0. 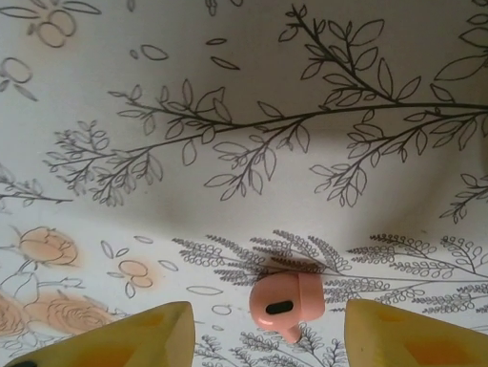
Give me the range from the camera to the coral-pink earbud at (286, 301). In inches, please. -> 4.0 inches
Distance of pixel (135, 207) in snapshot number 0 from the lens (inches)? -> 4.0 inches
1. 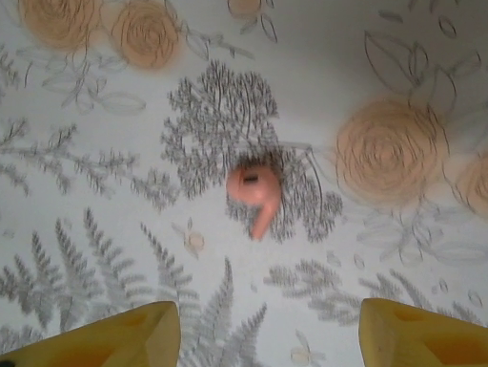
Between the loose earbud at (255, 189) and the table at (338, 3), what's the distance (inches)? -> 2.9 inches
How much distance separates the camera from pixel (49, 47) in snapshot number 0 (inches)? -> 3.0 inches
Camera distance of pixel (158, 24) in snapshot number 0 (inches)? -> 2.7 inches
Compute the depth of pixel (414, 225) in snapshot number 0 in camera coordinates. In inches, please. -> 3.7 inches
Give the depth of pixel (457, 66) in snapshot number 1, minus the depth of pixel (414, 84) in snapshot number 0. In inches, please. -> 2.1 inches
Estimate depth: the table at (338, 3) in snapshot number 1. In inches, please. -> 5.0 inches
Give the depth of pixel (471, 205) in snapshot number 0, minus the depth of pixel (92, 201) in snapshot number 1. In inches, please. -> -3.7 inches
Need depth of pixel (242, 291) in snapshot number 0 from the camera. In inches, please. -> 4.7 inches
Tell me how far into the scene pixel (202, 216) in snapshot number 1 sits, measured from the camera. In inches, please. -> 6.6 inches
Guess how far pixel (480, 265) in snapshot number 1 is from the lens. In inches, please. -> 5.5 inches
